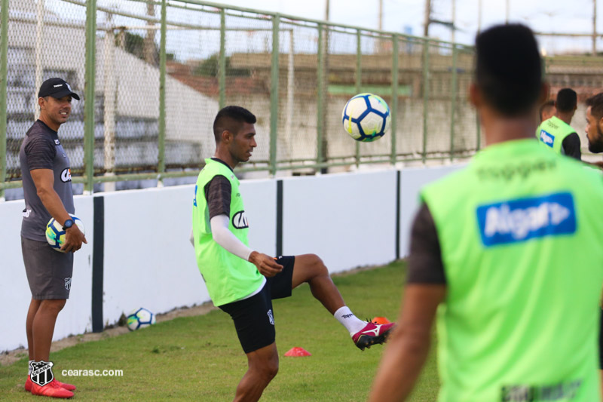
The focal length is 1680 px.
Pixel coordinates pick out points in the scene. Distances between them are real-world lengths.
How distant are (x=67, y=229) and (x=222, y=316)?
295 inches

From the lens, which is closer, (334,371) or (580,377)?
(580,377)

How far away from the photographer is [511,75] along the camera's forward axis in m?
4.18

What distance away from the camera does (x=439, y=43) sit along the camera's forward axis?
33219 mm

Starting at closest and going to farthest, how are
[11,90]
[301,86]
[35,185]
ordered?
1. [35,185]
2. [11,90]
3. [301,86]

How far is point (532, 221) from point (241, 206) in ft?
20.0

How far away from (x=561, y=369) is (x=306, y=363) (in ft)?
35.1

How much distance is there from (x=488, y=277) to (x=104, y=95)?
14.1m

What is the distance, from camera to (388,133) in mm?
30156

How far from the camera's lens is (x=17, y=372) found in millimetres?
13719

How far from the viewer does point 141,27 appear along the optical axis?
18875 mm

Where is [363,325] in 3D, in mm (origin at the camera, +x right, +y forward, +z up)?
(394, 10625, -788)

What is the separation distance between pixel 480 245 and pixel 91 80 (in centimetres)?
1352

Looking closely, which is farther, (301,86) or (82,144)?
(301,86)

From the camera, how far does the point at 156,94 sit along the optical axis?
63.8ft

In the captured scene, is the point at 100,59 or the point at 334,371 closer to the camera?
the point at 334,371

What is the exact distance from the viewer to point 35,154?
40.1 feet

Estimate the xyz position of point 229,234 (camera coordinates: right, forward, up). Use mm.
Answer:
(-408, 9516, -192)

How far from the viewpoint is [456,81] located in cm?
3462

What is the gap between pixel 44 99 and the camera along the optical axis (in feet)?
41.2

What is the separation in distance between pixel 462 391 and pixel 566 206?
0.53 meters

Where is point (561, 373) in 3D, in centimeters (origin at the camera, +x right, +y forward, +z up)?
(64, 411, -42)

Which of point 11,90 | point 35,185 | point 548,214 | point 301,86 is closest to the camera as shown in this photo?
point 548,214
